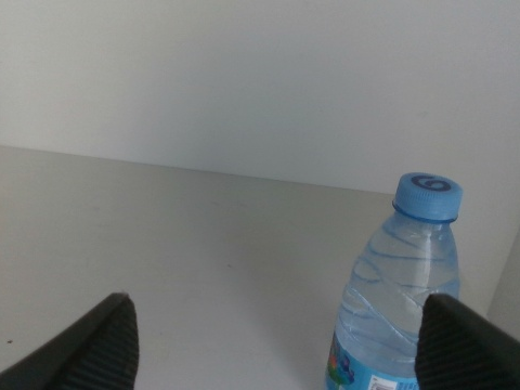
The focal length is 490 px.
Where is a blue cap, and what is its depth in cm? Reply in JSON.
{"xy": [427, 194], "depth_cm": 23.4}
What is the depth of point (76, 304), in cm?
37.8
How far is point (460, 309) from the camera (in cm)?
10.4
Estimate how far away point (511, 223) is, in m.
0.667
